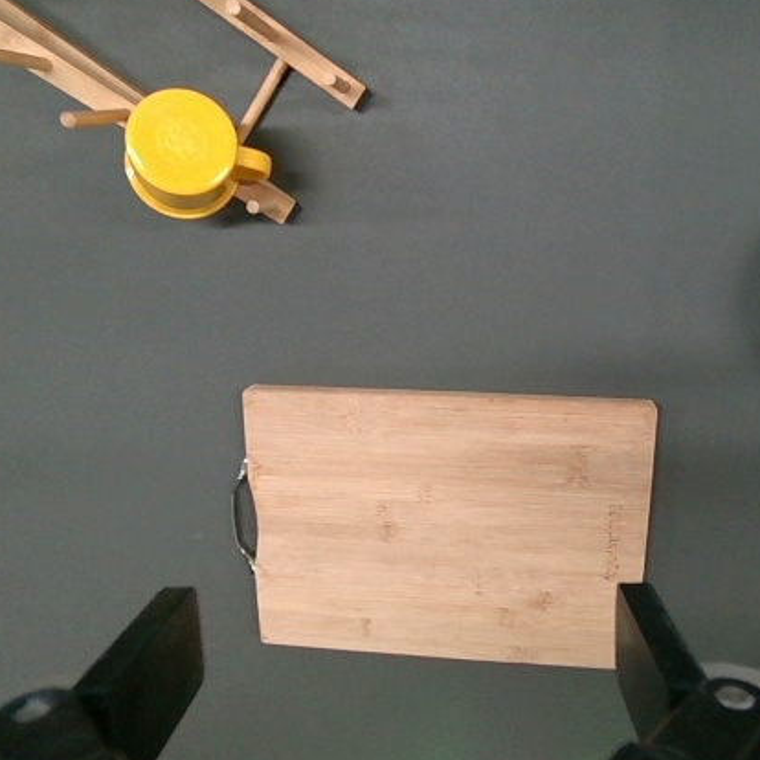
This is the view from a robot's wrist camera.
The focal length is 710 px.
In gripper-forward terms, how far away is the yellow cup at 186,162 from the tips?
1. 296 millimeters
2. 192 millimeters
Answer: 1. 296 millimeters
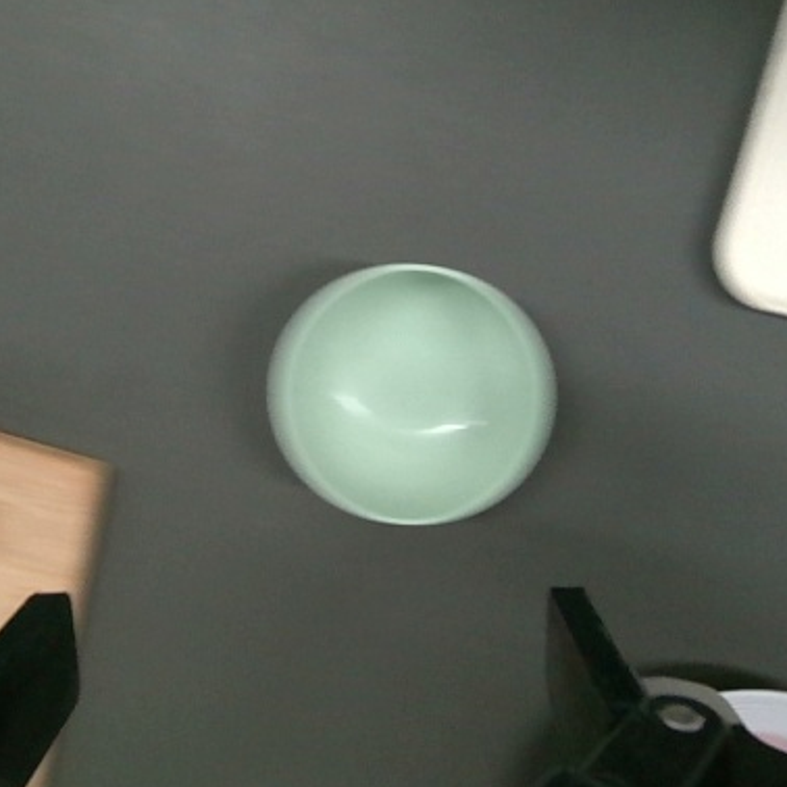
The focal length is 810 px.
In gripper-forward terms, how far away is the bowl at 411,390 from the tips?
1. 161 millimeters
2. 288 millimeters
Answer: 2. 288 millimeters
